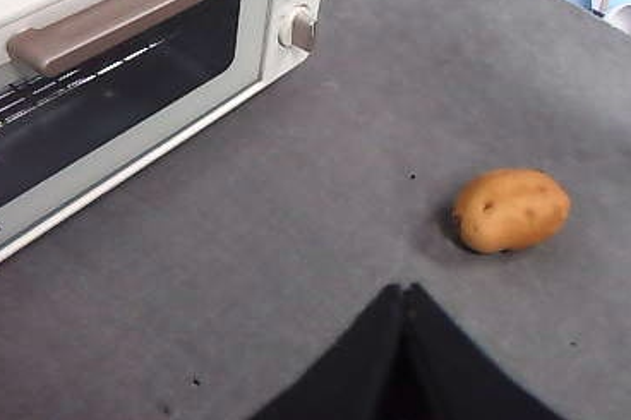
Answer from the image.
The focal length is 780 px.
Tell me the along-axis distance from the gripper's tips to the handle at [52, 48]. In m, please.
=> 0.276
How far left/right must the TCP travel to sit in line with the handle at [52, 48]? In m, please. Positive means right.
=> -0.174
